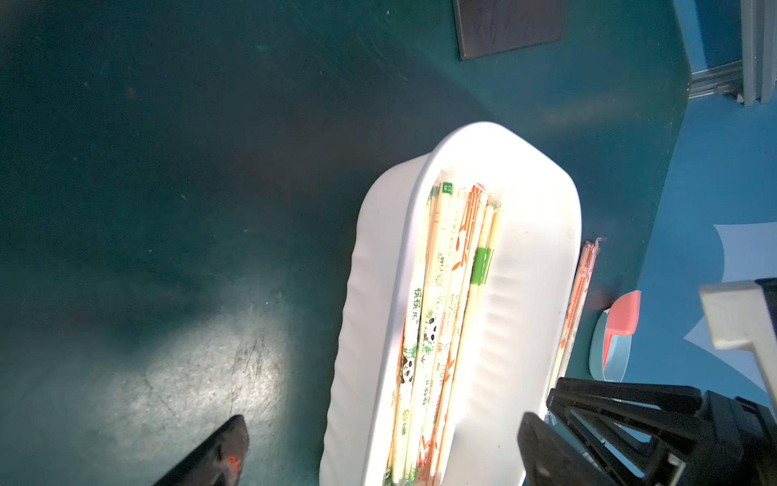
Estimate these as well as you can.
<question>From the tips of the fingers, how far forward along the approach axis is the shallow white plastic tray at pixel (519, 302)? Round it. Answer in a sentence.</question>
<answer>The gripper's remaining advance to be level with the shallow white plastic tray at pixel (519, 302) is 0.12 metres.</answer>
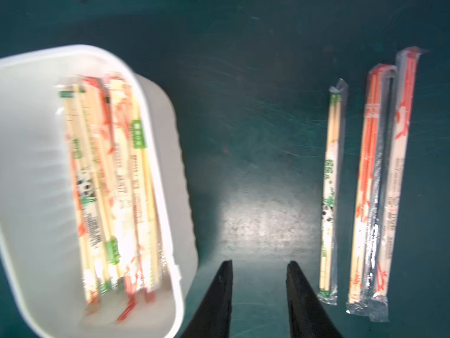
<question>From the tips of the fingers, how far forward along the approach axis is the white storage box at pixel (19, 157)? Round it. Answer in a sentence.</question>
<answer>The gripper's remaining advance to be level with the white storage box at pixel (19, 157) is 0.11 metres.</answer>
